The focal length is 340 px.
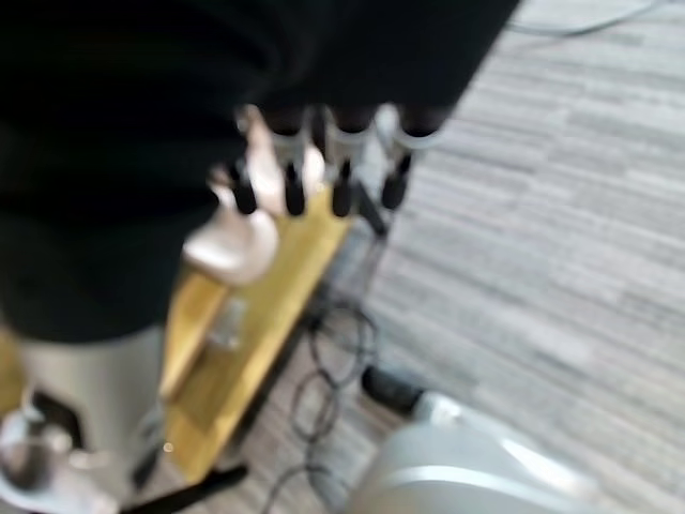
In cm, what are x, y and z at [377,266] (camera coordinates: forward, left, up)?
(65.4, -9.7, 1.2)

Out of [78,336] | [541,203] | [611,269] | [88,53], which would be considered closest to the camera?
[88,53]

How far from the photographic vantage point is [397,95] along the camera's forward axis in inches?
3.25

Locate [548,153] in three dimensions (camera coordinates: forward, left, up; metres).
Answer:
(0.591, -0.386, 0.207)

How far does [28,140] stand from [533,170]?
69.4 cm

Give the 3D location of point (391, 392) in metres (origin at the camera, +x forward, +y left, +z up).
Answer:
(0.554, -0.105, -0.197)

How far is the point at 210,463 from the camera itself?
0.559 metres

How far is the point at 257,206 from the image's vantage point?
157 mm

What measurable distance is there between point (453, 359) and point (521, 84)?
53.9 centimetres

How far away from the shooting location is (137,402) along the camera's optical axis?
0.420 ft

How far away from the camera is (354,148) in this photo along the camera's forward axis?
129 mm

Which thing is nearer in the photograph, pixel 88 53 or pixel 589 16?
pixel 88 53

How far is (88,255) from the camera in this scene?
0.244 feet

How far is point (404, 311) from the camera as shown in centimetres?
60.9

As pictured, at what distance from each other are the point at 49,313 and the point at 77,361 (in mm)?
22

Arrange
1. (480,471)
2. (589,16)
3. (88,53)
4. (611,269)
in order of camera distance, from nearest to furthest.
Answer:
(88,53) < (480,471) < (611,269) < (589,16)

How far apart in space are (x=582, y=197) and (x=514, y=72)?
0.975 ft

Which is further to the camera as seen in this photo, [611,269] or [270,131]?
[611,269]

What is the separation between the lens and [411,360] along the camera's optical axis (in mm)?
579

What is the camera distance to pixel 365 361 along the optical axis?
0.610 metres

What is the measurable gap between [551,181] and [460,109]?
0.771 feet

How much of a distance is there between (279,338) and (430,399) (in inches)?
10.09

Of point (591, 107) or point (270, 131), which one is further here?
point (591, 107)
